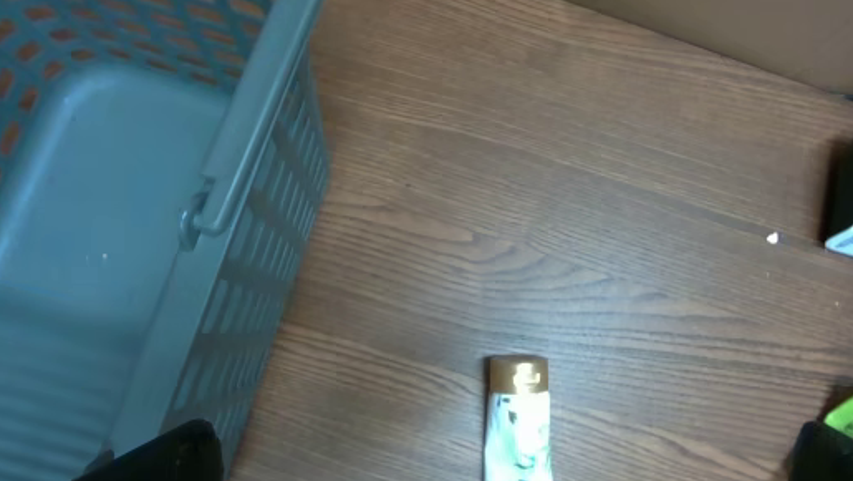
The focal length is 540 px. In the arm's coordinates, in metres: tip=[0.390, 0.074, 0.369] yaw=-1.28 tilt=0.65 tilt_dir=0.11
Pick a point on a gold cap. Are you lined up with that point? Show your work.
Gold cap: at (515, 370)
Where the gripper would land if lowered straight down: (435, 379)
Error right in the picture ≈ 0.063 m
Error up in the picture ≈ 0.008 m
Picture right, in the arm's axes = (cos(yaw), sin(yaw)) = (cos(-1.28), sin(-1.28)) = (0.287, -0.958)
Picture up, in the arm's axes = (-sin(yaw), cos(yaw)) = (0.958, 0.287)
Move = error right · picture right + error up · picture up = 0.063 · (0.287, -0.958) + 0.008 · (0.958, 0.287) = (0.026, -0.058) m
Goal = tip + move = (0.390, 0.074) + (0.026, -0.058) = (0.416, 0.016) m
Length of the move = √(0.026² + (-0.058)²) = 0.064 m
Lined up (within 0.02 m)? 0.064 ≥ 0.02, so no
